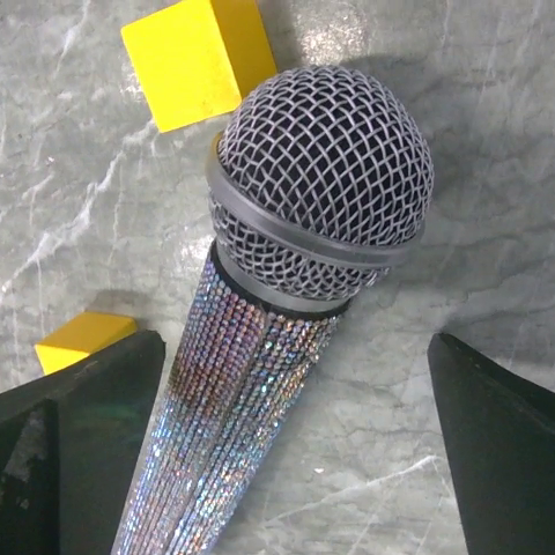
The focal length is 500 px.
**Question:** Compute the depth of the glittery microphone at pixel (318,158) in camera coordinates. Answer in millimeters.
**Answer:** 93mm

**Question:** Estimate the left/right move needed to align the gripper with the glittery microphone. Answer in millimeters.
**Answer:** 7mm right

